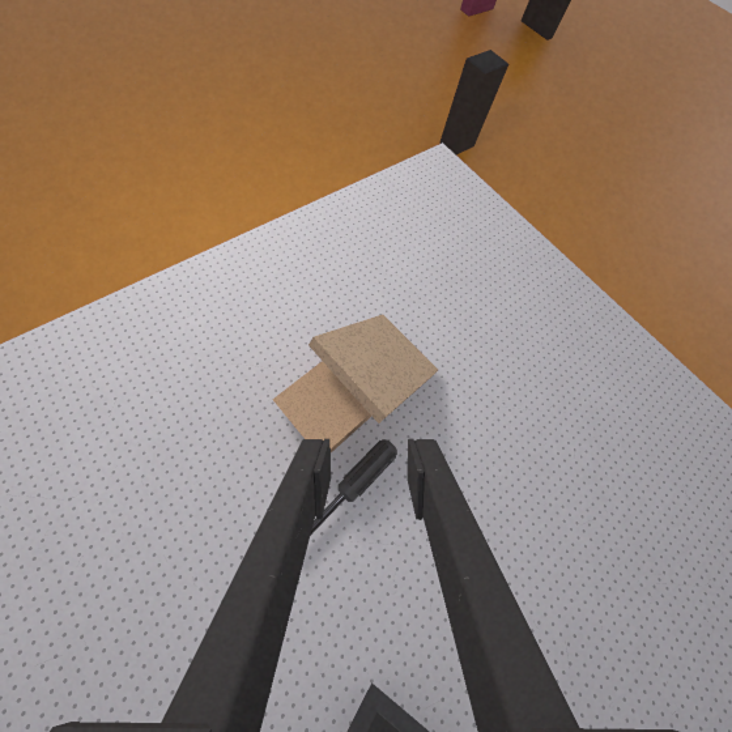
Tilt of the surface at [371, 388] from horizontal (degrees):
34
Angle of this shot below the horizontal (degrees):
69
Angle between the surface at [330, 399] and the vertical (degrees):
90
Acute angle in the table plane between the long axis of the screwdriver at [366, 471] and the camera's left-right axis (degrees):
44
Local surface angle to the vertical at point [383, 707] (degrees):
1
